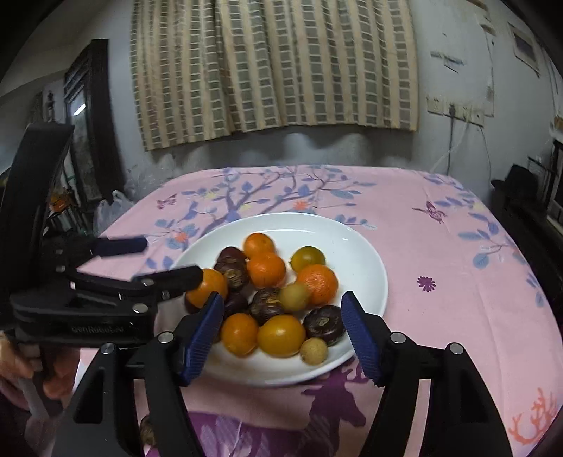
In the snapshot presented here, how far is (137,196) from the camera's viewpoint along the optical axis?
112.6cm

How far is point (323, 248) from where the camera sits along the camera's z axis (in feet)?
0.95

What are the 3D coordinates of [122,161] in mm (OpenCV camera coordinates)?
(-1182, -576, 1205)

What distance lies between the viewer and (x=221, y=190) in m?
0.50

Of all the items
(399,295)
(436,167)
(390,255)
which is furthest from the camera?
(436,167)

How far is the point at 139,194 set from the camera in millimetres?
1049

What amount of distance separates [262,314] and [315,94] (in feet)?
2.76

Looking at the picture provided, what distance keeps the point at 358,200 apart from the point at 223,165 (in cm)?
87.4

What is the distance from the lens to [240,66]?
0.63 m

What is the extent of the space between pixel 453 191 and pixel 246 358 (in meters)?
0.54

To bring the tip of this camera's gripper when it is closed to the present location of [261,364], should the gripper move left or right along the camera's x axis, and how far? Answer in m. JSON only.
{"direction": "left", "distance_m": 0.020}

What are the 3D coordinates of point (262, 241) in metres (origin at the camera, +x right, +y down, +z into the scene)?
(-0.026, 0.003, 0.273)

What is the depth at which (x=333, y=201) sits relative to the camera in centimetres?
40.2

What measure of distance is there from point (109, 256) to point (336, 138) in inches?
37.36

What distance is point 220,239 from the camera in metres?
0.31

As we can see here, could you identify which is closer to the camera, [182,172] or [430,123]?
[430,123]

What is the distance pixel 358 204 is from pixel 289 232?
0.16 metres

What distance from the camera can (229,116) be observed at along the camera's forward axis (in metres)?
0.78

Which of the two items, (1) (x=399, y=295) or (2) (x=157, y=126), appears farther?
(2) (x=157, y=126)

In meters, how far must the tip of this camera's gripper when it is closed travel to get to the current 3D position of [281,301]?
0.07

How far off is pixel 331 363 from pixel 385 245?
0.21 meters

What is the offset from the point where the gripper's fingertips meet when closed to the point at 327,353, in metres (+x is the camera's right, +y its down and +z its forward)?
(0.035, 0.055, 0.025)

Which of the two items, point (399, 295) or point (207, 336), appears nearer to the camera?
point (207, 336)

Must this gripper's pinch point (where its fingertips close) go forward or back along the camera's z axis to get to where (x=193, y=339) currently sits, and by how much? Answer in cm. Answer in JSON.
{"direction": "back", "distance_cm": 5.4}

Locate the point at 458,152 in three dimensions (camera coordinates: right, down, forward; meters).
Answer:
(0.822, -0.407, 0.706)

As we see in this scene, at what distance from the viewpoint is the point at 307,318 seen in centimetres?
18.9

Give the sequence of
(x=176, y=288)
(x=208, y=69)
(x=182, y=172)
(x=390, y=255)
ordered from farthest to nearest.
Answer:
1. (x=182, y=172)
2. (x=208, y=69)
3. (x=390, y=255)
4. (x=176, y=288)
